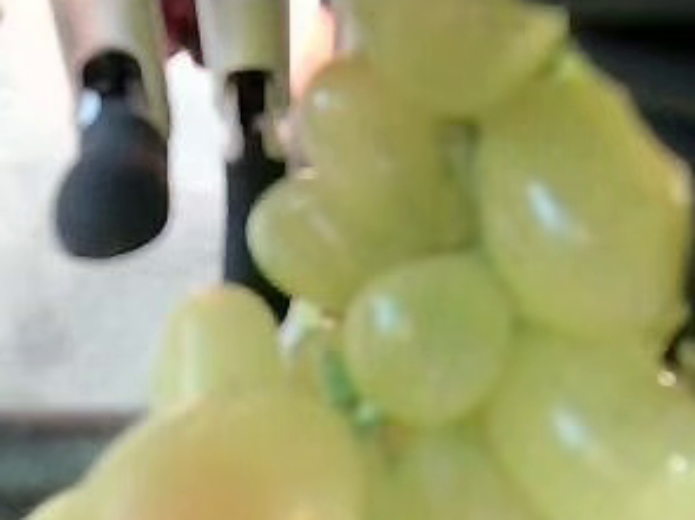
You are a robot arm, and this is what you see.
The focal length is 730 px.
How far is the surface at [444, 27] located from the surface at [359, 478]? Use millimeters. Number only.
48

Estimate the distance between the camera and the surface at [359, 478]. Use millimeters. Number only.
76

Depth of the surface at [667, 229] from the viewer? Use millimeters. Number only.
76

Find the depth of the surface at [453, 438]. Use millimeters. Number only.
85

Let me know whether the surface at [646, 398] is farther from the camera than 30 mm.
yes

